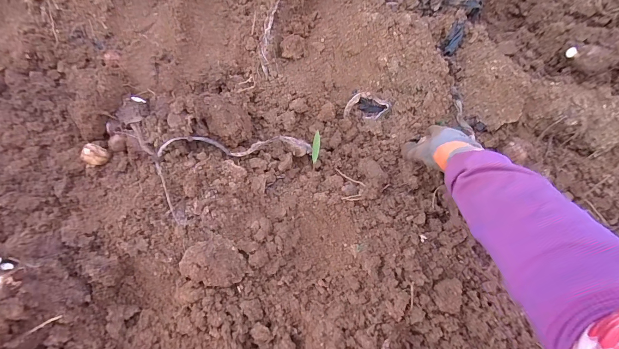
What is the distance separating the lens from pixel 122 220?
0.496 meters

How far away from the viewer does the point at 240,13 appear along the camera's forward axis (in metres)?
0.724

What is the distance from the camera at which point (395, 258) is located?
473 mm

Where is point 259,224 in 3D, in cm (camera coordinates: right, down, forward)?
(-8.2, 8.3, 52.4)

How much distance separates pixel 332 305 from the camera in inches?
18.77

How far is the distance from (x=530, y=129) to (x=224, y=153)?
0.566 meters

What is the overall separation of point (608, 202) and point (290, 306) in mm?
581

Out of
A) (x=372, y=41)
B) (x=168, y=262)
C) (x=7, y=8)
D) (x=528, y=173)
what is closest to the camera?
(x=528, y=173)

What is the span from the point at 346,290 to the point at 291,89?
0.382 meters

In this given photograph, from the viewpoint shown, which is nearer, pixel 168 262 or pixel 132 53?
pixel 168 262

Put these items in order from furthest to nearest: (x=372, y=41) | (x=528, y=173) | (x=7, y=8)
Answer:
(x=7, y=8)
(x=372, y=41)
(x=528, y=173)

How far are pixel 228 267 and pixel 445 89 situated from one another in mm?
494

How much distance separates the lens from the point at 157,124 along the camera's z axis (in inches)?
21.58

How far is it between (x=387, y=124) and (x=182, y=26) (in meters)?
0.472

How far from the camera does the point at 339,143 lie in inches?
24.06

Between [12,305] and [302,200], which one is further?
[302,200]

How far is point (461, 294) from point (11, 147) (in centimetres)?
82.1

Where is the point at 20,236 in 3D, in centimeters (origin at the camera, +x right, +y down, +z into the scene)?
(-41.7, 8.9, 45.8)

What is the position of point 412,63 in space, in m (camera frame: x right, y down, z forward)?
(0.187, -0.202, 0.578)

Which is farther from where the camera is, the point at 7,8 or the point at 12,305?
the point at 7,8

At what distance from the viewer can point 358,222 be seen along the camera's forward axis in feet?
1.743

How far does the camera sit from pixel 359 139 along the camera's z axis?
2.019ft

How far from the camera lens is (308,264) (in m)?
0.527
